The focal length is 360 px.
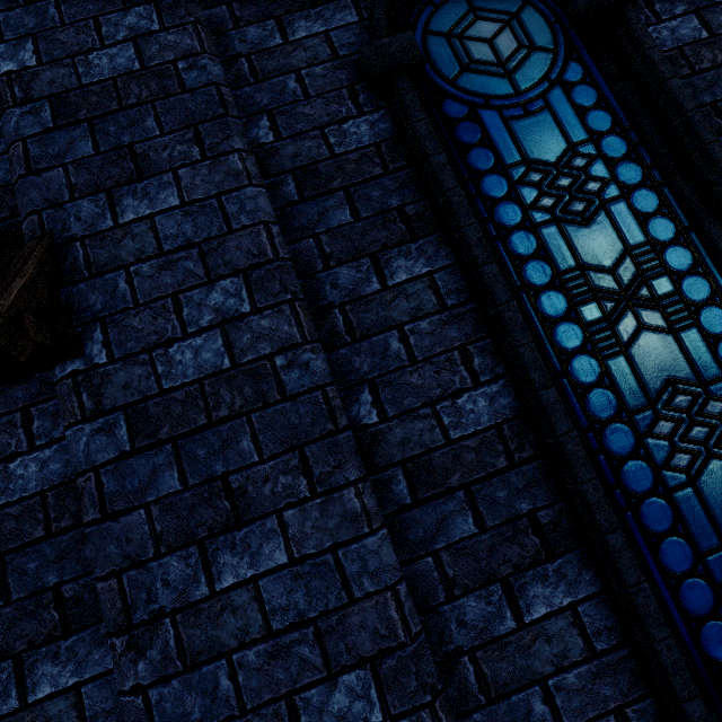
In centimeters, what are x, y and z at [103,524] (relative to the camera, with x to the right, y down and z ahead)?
(-92, 58, 129)

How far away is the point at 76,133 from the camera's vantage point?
1600 mm

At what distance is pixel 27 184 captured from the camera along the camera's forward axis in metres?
1.55

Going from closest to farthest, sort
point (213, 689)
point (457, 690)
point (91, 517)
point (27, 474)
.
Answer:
point (213, 689) < point (91, 517) < point (457, 690) < point (27, 474)

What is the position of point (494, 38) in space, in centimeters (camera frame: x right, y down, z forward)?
(74, -179, 201)

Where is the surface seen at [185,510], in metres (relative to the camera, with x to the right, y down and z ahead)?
(-0.63, 0.54, 1.30)

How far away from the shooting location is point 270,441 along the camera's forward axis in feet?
4.42

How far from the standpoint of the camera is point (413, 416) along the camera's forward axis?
1580 millimetres

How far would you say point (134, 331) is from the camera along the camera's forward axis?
1.43m

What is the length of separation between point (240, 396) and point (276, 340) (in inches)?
10.1

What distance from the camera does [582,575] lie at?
146 centimetres

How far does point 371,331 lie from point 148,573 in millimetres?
1247

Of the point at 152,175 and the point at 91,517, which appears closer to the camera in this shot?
the point at 91,517

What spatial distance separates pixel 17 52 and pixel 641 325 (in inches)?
125

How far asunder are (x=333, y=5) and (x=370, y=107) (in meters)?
0.70

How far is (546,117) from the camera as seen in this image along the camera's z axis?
1.91 meters

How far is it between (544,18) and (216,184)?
2085mm

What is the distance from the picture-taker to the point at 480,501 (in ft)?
4.97

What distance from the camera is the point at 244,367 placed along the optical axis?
1.40 meters

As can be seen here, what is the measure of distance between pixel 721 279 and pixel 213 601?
2602 millimetres

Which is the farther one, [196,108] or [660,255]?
[660,255]

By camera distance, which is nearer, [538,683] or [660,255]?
[538,683]

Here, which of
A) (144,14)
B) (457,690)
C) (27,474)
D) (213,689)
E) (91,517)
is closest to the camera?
(213,689)
